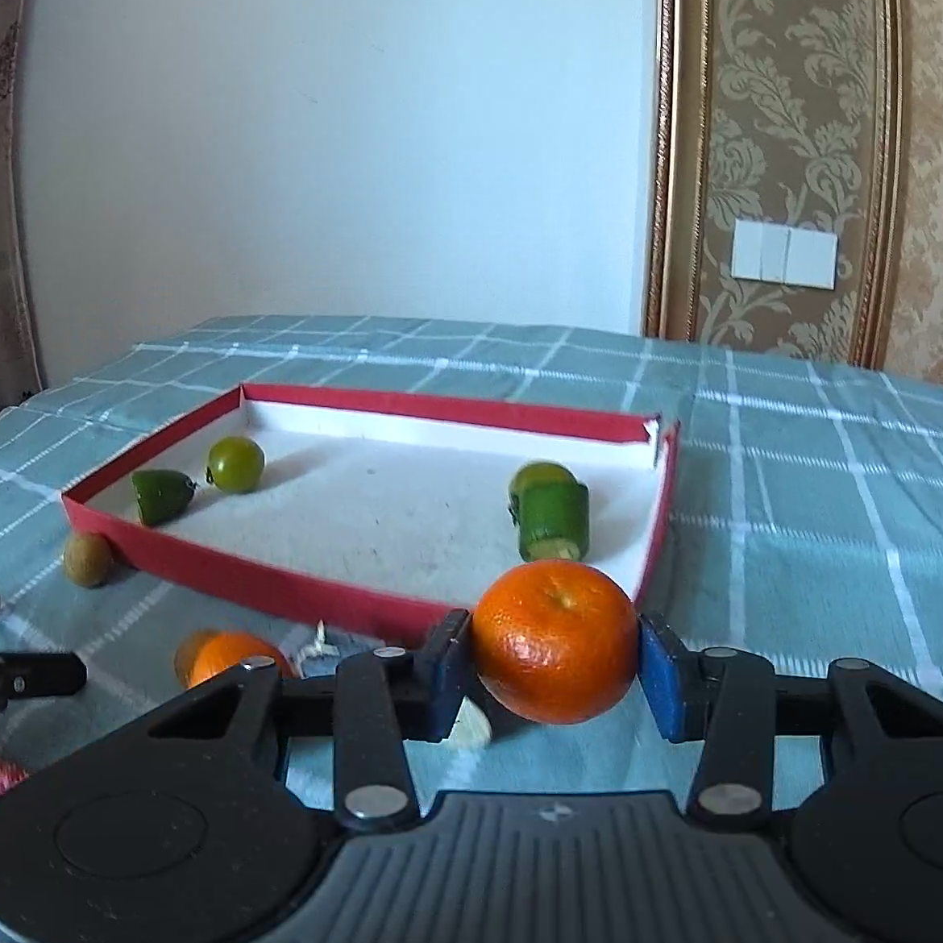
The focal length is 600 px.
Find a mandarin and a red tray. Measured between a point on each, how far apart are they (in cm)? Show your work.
Mandarin: pixel (555, 640), depth ≈ 11.8 cm
Red tray: pixel (278, 583), depth ≈ 22.1 cm
Gap in the image plane ≈ 11.1 cm
Depth gap = 22.1 - 11.8 = 10.3 cm
Distance = √(gap in the image plane² + depth gap²) = √(11.1² + 10.3²) = 15.1 cm
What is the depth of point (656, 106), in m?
0.714
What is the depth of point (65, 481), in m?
0.336
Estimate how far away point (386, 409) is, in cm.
39.1
